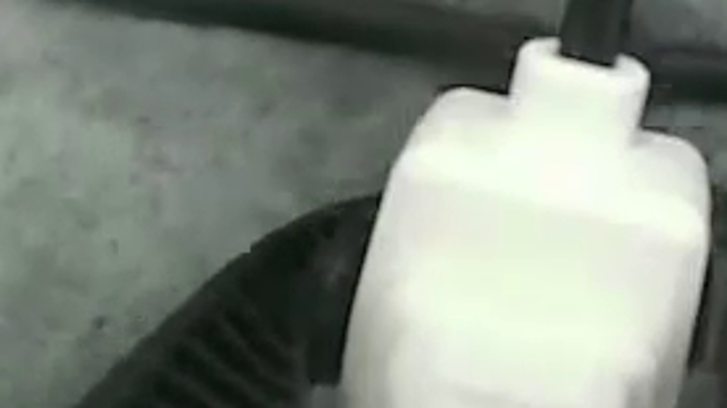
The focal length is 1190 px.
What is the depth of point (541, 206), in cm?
11.0
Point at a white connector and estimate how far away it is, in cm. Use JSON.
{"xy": [530, 285], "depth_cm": 10.9}
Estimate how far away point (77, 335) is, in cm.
14.4
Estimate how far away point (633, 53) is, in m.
0.133
